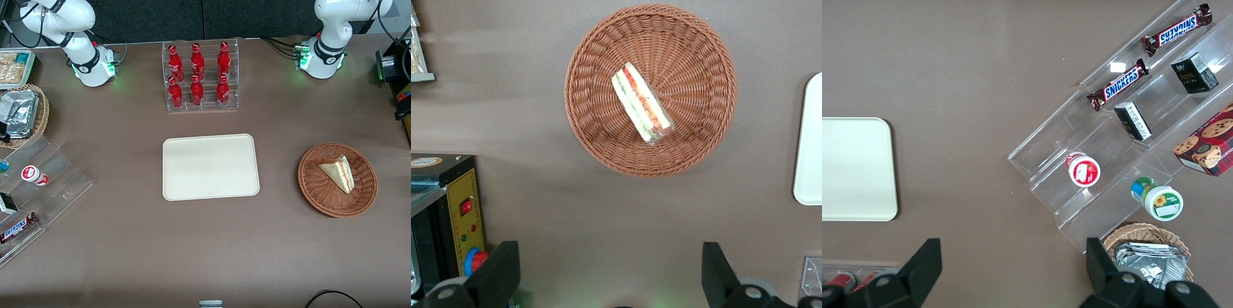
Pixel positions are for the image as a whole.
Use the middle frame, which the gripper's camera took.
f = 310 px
[request] Measure the width of the wicker basket at x=698, y=54 from the image. Use millimeters. Use a full sentence.
[reply] The wicker basket at x=698, y=54 measures 292 mm across.
[request] Out of the desk at x=619, y=208 and the wicker basket at x=698, y=54, which one is the farther away? Use a full sentence.
[reply] Between the desk at x=619, y=208 and the wicker basket at x=698, y=54, the greater distance from the camera belongs to the desk.
